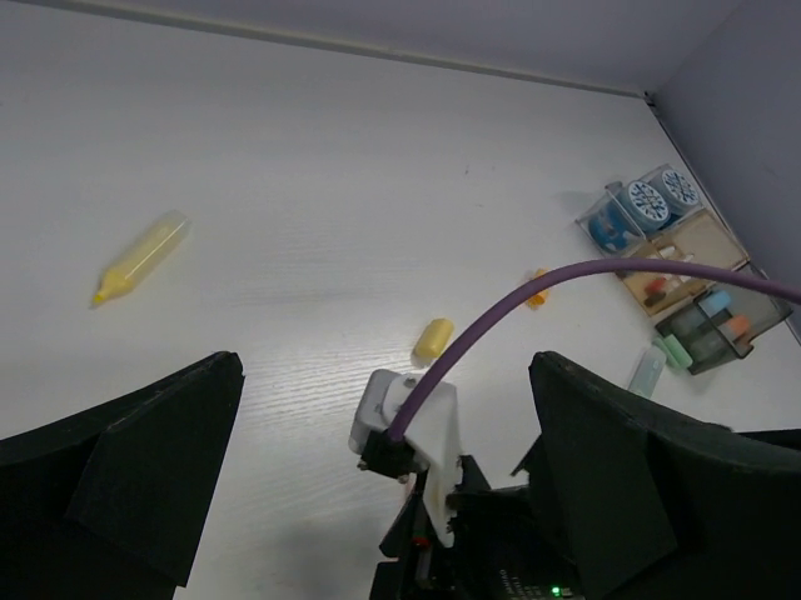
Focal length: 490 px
What's the span of the white orange-tipped plastic marker at (x=165, y=234) along its longest direction (m)? Number only. 0.105
What's the range from the camera to the white orange-tipped plastic marker at (x=165, y=234) (m)? Number only. 0.403
Is the white orange-tipped plastic marker at (x=165, y=234)'s width bigger than 0.01 meters? (Y/N) Y
